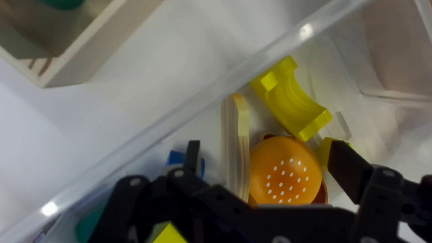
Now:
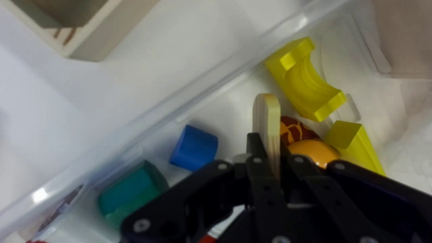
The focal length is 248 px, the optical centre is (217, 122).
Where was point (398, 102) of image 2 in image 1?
[388, 119]
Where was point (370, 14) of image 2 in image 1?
[356, 32]
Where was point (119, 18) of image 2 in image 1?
[99, 45]
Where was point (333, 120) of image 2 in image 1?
[322, 138]
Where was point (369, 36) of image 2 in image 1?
[356, 54]
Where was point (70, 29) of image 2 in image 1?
[45, 60]
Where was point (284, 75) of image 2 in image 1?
[267, 94]
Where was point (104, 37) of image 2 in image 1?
[84, 64]
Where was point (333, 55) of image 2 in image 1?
[321, 74]
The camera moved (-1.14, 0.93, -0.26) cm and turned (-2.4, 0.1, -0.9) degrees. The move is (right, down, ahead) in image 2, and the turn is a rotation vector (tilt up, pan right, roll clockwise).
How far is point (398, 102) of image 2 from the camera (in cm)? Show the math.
Match in image 1: (388, 119)
Lens distortion: small
With the camera's turn undone = (388, 119) rotated by (2.4, -0.1, 0.9) degrees = (388, 111)
Parallax in x = 388 − 398 = -10 px
Pixels from centre = 388 − 217 = 171 px
Depth = (focal length × move right − pixels from centre × move ahead) / parallax = (248 × (-1.14) − 171 × (-0.26)) / (-10) = (-282.72 − (-44.46)) / (-10) = -238.26 / (-10) = 23.8 cm
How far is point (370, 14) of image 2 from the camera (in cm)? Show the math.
Match in image 1: (356, 32)
Lens distortion: small
With the camera's turn undone = (356, 32) rotated by (2.4, -0.1, 0.9) degrees = (359, 22)
Parallax in x = 359 − 370 = -11 px
Pixels from centre = 359 − 217 = 142 px
Depth = (focal length × move right − pixels from centre × move ahead) / parallax = (248 × (-1.14) − 142 × (-0.26)) / (-11) = (-282.72 − (-36.92)) / (-11) = -245.8 / (-11) = 22.3 cm
